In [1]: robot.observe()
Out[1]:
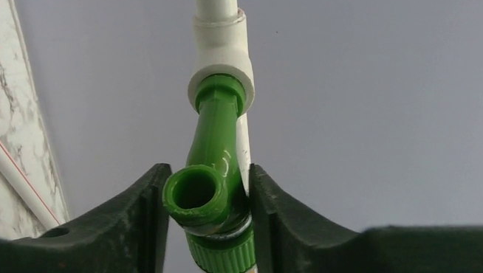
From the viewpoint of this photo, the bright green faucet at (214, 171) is 11.0 centimetres away.
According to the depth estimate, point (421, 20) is 60.0 centimetres from the camera.
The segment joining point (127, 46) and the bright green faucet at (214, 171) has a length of 57.6 centimetres.
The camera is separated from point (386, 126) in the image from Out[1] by 65.9 centimetres.
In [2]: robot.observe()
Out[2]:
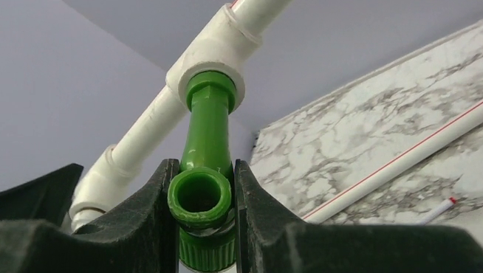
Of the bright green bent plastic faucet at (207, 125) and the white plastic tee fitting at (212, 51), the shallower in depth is the bright green bent plastic faucet.
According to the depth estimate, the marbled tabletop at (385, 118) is 60.4 centimetres from the camera.
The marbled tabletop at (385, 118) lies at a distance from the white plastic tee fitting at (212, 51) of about 51.5 centimetres.
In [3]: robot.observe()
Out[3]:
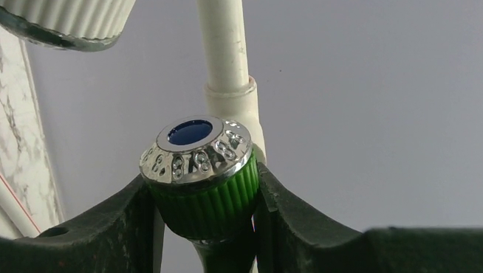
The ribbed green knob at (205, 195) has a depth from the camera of 9.5 centimetres.
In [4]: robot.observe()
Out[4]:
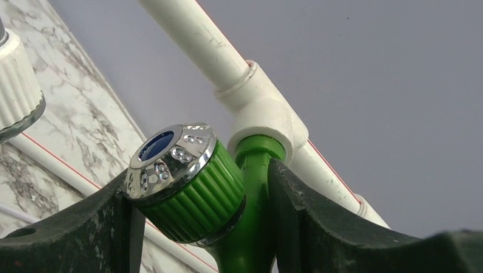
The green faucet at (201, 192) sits 10.6 centimetres from the camera.
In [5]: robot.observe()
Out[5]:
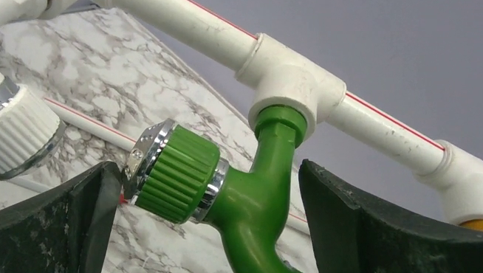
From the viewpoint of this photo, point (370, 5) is 54.8 centimetres away.
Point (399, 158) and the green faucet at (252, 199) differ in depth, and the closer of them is the green faucet at (252, 199).
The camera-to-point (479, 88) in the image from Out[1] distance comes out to 63.5 centimetres.
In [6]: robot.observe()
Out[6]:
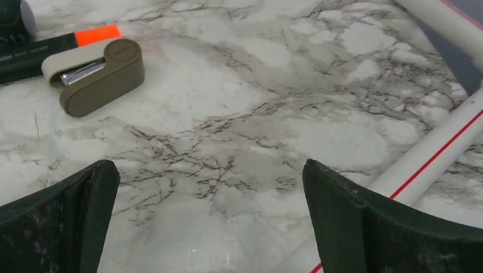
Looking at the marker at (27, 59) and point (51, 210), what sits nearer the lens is point (51, 210).
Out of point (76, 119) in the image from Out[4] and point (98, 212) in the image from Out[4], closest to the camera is point (98, 212) in the image from Out[4].
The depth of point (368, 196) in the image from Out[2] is 53.6 centimetres.
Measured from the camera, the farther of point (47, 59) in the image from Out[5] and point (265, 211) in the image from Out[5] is point (47, 59) in the image from Out[5].
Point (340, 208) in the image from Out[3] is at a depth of 68.3 centimetres.
